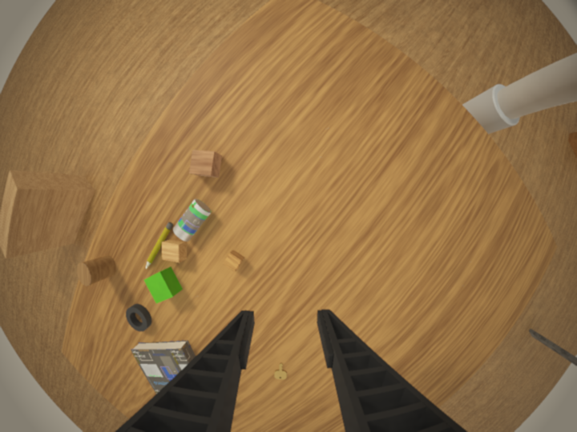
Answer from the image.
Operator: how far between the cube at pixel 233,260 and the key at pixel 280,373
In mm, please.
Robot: ~236 mm.
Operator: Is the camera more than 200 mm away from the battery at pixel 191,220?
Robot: Yep.
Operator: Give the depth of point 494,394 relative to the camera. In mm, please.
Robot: ~1264 mm.
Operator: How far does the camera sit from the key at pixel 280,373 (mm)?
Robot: ~383 mm.
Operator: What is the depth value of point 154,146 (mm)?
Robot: ~372 mm.
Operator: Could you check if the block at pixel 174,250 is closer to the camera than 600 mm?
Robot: Yep.
